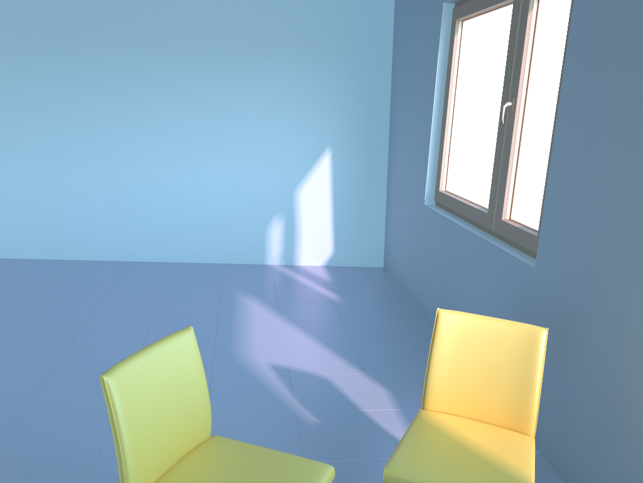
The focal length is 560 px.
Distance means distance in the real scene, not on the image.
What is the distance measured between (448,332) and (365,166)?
3.01 meters

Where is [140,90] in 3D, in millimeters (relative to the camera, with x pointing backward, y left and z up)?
(-4353, 1416, 1180)

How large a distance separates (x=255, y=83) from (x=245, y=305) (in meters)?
1.85

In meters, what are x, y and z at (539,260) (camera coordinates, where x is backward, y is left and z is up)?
(-2.29, -0.90, -0.08)

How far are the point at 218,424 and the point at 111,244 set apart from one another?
265 cm

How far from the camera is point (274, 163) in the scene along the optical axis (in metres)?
4.56

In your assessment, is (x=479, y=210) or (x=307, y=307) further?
(x=307, y=307)

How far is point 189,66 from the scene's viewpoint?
14.4 feet

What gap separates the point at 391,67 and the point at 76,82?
2.49 meters

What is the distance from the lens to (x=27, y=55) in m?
4.21

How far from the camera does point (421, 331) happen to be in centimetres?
344

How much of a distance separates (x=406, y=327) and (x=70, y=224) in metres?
2.82

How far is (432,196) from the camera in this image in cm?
374

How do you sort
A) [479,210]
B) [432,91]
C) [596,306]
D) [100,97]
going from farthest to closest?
[100,97], [432,91], [479,210], [596,306]

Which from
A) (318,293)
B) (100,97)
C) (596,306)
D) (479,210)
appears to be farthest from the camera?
(100,97)

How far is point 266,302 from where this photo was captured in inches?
150

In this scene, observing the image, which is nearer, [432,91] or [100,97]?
[432,91]

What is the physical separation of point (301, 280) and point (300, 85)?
1575mm

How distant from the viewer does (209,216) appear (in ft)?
15.0

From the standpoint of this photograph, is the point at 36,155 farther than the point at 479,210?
Yes

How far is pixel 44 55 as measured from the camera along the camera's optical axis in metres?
4.23

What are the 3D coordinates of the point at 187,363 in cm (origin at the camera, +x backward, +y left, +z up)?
(-154, 37, -34)

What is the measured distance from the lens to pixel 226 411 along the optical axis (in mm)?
2452
